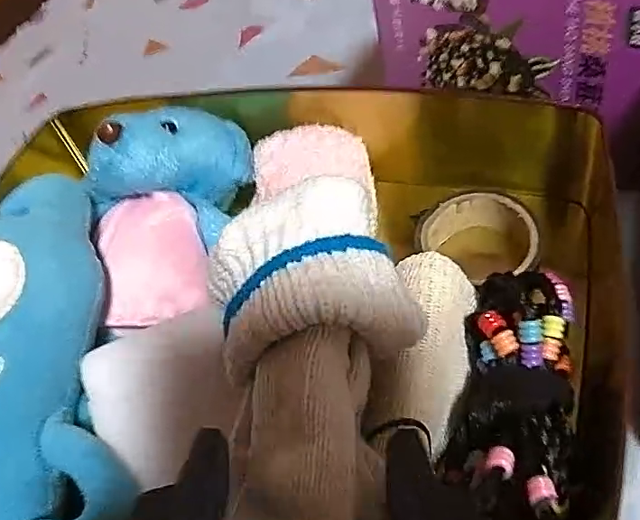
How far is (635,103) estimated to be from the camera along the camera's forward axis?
0.617ft

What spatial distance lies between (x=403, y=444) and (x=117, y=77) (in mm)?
384

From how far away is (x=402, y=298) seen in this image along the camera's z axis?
0.14 meters

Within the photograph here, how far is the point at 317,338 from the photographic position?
0.410 feet

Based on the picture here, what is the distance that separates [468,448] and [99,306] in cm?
13.3

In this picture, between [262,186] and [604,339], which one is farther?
[262,186]

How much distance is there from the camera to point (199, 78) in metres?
0.36

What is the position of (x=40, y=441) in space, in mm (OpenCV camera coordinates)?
(-88, 56, 151)

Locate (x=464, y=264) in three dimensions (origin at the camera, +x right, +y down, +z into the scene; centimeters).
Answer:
(5.6, 0.2, 20.9)

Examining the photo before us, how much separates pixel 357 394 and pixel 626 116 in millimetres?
164

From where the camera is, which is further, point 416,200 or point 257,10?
point 257,10

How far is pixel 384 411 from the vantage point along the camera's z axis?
147 mm

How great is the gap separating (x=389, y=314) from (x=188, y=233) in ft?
0.37

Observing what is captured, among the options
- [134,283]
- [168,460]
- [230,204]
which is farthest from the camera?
[230,204]

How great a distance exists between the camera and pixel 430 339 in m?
0.16

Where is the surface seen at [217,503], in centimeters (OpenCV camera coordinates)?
(-1.8, 4.3, 9.0)

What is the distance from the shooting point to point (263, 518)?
104 mm

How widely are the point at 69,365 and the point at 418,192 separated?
0.16m

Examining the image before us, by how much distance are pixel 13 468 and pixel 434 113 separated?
0.20 meters

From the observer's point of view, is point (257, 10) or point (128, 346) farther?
point (257, 10)

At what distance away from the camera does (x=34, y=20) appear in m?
0.56

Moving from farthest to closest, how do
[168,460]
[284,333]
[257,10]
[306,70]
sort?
1. [257,10]
2. [306,70]
3. [168,460]
4. [284,333]

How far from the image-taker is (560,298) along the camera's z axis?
0.16 meters
